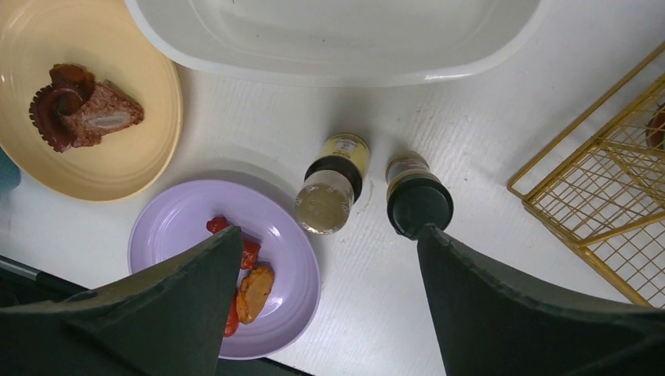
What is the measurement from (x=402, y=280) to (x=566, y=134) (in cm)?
19.8

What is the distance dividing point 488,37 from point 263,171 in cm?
21.9

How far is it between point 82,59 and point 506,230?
0.428 m

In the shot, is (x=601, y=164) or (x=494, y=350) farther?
(x=601, y=164)

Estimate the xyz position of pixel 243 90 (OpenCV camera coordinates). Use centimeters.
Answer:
(-8.2, -9.2, 30.9)

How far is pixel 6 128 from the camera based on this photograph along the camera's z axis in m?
0.324

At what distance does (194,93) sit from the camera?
1.031ft

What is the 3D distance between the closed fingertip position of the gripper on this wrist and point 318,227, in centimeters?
2.2

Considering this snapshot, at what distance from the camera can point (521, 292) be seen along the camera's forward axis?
7.7 centimetres

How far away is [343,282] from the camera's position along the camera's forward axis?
1.155 feet

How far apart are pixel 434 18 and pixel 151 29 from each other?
21.1 cm

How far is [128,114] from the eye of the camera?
1.018 feet

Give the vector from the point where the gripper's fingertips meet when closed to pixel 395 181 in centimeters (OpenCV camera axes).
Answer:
(4.4, -2.4, 8.2)

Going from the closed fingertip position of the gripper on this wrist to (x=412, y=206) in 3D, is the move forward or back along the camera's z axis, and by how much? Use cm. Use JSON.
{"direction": "forward", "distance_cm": 6.2}

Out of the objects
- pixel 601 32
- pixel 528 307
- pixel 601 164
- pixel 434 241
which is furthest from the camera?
pixel 601 164

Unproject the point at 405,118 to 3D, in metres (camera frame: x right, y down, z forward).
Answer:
(0.064, -0.064, 0.299)

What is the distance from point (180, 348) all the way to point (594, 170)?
340 mm

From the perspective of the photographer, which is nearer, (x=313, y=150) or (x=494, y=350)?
(x=494, y=350)

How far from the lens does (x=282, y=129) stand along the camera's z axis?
0.315m

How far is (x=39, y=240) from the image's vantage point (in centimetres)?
38.3

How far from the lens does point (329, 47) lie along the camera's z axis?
0.287m

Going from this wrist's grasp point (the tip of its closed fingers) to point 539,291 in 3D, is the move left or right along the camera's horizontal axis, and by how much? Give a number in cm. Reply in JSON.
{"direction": "right", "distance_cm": 4.9}

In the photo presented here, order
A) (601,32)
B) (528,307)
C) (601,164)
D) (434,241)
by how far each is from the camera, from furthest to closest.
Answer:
1. (601,164)
2. (601,32)
3. (434,241)
4. (528,307)

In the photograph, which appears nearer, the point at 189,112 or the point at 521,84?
the point at 521,84

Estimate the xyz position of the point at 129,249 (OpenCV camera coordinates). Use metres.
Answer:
(-0.205, 0.059, 0.337)

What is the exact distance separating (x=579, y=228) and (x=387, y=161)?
0.187m

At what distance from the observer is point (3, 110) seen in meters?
0.322
